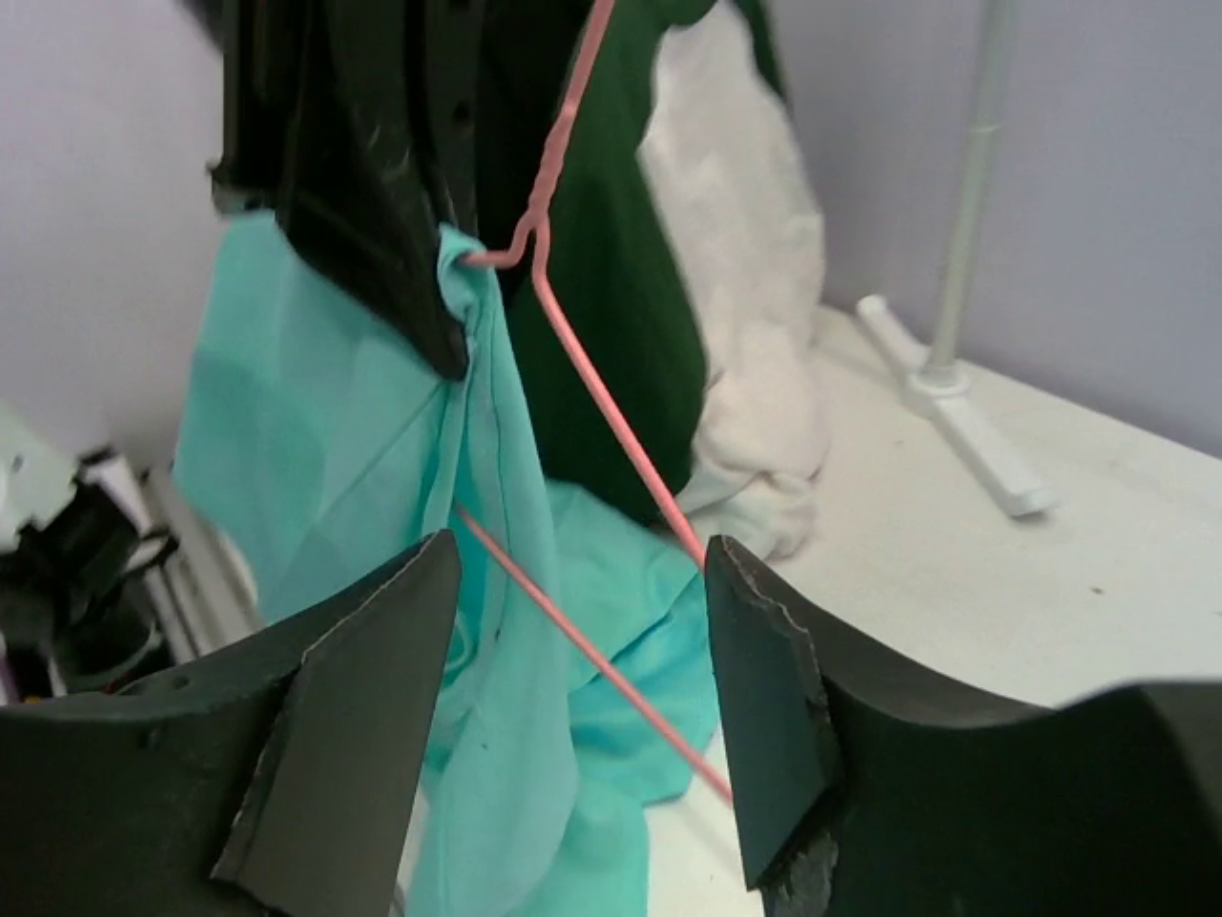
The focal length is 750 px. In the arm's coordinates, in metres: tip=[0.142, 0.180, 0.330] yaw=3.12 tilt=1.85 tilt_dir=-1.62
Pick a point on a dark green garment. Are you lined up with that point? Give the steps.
Dark green garment: at (617, 281)
Spot straight below the gripper: below the picture
Error right in the picture ≈ 0.001 m
Error up in the picture ≈ 0.314 m
Picture right, in the arm's axes = (cos(yaw), sin(yaw)) = (cos(3.12), sin(3.12)) = (-1.000, 0.022)
Picture up, in the arm's axes = (-sin(yaw), cos(yaw)) = (-0.022, -1.000)
Move = error right × picture right + error up × picture up = 0.001 × (-1.000, 0.022) + 0.314 × (-0.022, -1.000) = (-0.008, -0.314) m
Target = tip + move = (0.142, 0.180) + (-0.008, -0.314) = (0.134, -0.134) m
Distance to move = √((-0.008)² + (-0.314)²) = 0.314 m
Lined up (within 0.02 m)? 0.314 ≥ 0.02, so no
